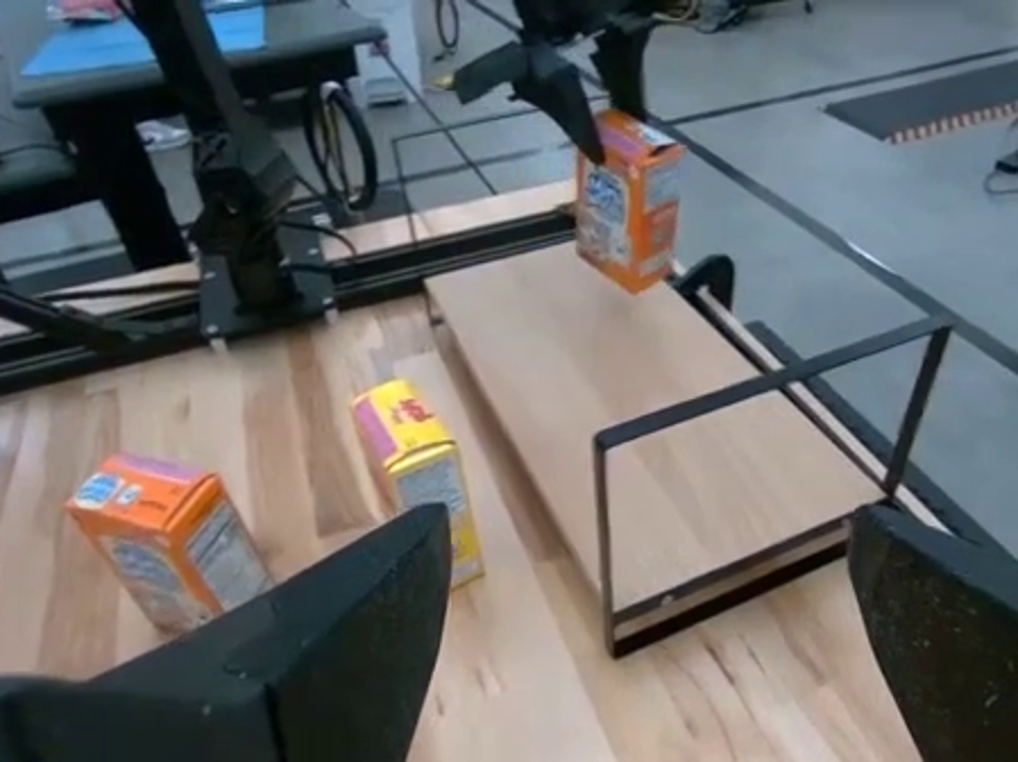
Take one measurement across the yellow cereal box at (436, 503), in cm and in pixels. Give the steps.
Physical size ≈ 13.8 cm
Edges: (378, 386), (473, 576)
Size in pixels = √((473 − 378)² + (576 − 386)²) = 212 px
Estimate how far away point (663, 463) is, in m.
0.498
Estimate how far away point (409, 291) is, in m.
0.754
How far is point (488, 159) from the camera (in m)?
3.089
